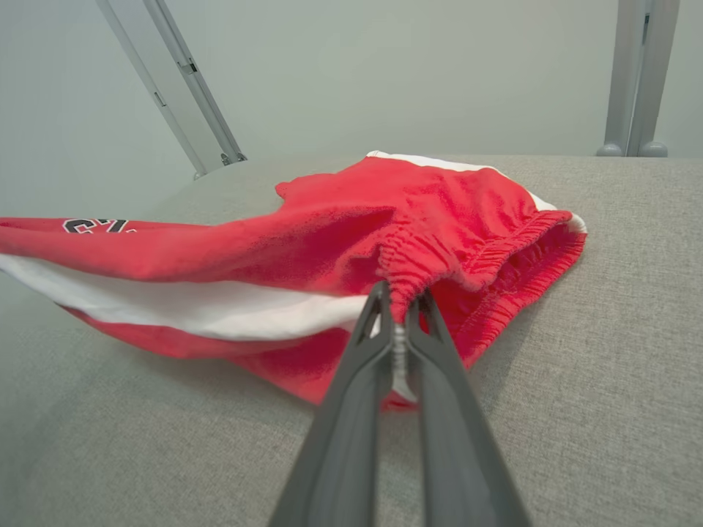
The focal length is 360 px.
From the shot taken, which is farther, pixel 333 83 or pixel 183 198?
pixel 333 83

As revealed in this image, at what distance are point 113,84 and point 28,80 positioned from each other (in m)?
0.167

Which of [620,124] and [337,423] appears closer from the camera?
[337,423]

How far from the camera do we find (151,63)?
36.38 inches

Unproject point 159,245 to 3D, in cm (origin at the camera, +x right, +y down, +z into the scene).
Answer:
(-8.7, -0.8, 17.1)

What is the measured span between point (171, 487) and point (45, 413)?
0.163 meters

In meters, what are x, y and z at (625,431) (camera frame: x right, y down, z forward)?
(0.118, 0.073, 0.143)

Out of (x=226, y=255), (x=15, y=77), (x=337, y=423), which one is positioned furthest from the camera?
(x=15, y=77)

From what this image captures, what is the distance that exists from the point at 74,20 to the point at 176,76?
0.246 m

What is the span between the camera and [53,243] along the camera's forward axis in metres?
0.191

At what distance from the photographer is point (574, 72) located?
20.80 inches

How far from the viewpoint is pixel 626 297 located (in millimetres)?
188

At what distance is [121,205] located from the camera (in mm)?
897

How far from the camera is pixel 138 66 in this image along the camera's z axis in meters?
0.901

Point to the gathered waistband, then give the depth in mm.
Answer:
(474,249), 188 mm

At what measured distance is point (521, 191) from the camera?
235mm

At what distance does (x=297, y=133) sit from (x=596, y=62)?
680mm

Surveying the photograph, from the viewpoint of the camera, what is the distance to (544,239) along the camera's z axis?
0.215 metres
